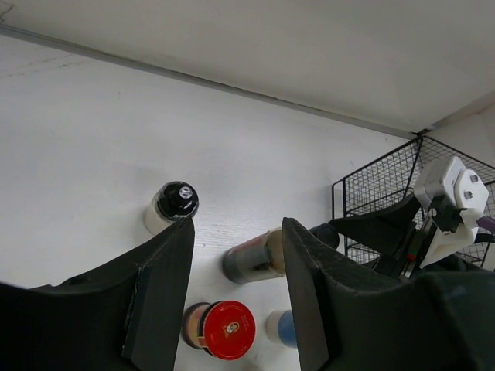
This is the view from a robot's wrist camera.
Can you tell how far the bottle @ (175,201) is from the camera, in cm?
39.4 cm
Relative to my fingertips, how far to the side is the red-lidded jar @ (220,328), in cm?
left: 2.8 cm
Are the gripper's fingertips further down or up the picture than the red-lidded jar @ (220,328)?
up
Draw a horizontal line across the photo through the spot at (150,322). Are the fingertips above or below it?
above
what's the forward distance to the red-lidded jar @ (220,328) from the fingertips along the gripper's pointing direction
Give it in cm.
1.5 cm
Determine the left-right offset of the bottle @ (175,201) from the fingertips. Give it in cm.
left: 9.0 cm
